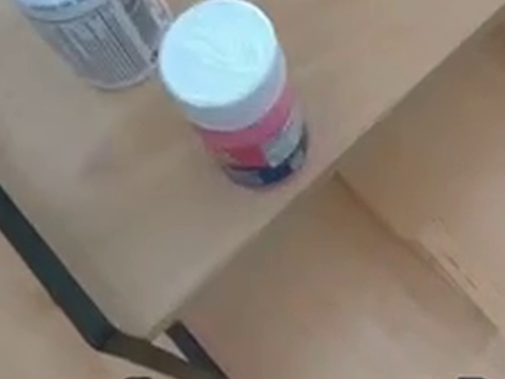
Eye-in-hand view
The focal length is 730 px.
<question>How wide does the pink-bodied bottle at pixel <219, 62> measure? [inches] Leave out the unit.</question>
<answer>1.3</answer>
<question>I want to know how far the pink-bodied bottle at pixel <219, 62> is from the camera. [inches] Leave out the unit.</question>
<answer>9.0</answer>
